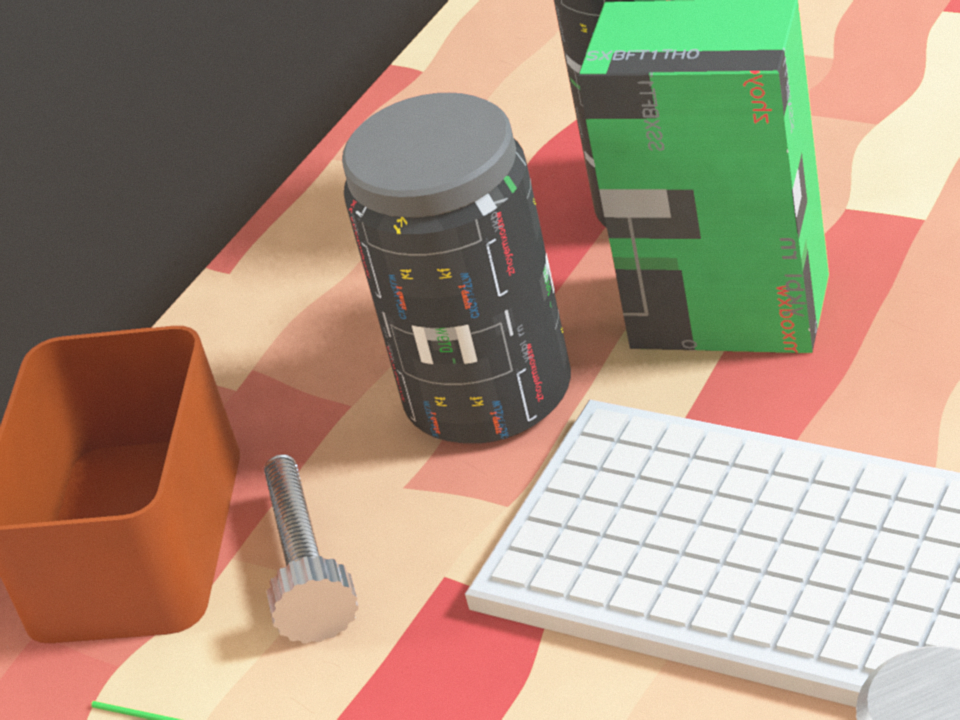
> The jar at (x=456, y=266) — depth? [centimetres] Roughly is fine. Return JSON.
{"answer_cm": 100}
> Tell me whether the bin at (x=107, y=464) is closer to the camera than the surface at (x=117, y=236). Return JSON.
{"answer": true}
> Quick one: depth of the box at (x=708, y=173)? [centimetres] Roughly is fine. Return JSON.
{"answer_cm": 102}
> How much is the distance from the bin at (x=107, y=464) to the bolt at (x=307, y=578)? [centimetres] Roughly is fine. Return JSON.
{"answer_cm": 18}
